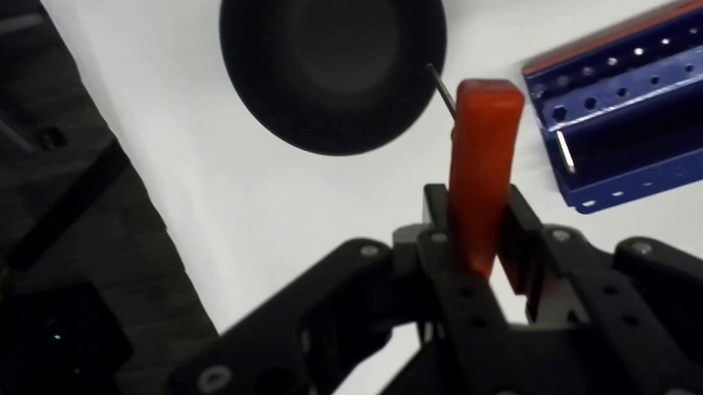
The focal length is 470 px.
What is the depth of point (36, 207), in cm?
169.2
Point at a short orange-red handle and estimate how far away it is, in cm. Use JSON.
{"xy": [487, 147], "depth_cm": 14.0}
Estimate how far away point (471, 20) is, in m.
0.412
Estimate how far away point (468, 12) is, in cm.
41.0
